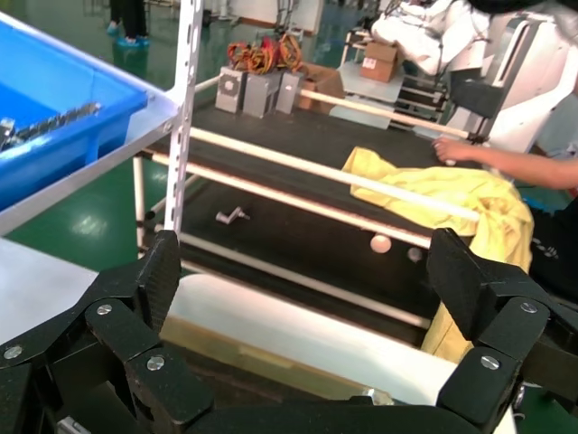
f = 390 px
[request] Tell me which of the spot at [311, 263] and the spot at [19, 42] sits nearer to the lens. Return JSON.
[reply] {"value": "spot at [19, 42]"}
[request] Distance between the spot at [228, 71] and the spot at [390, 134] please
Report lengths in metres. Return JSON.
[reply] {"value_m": 0.66}
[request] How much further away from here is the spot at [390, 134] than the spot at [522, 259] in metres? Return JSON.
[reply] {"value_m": 0.53}
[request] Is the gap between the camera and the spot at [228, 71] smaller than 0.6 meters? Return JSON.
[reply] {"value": false}
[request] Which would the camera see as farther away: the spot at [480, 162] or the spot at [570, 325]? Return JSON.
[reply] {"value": "spot at [480, 162]"}
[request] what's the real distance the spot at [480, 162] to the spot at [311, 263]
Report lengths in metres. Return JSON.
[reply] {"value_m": 0.64}
